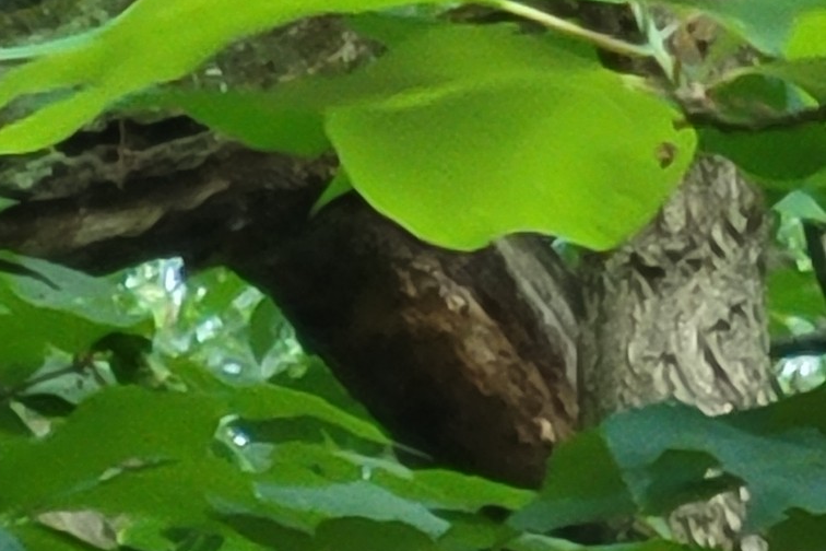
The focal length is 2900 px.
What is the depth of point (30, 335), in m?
0.899
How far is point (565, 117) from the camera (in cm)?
77.2
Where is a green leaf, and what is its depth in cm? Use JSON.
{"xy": [172, 47], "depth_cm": 76.6}
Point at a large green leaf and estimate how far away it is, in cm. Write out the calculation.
Position in the image: (478, 136)
Opposite edges: (175, 96), (686, 163)
Apparent size = sqrt((686 - 175)**2 + (163 - 96)**2) = 515 px
Physical size ~ 13.7 cm
Depth = focal length * physical size / apparent size = 2900 * 13.7 / 515 = 77.1 cm
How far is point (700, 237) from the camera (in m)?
1.006
